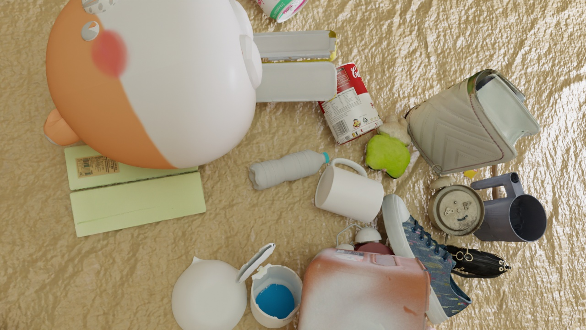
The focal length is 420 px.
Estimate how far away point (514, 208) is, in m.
0.73
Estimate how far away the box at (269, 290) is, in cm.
59.5
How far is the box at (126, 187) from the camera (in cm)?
63.1
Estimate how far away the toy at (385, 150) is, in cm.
76.2
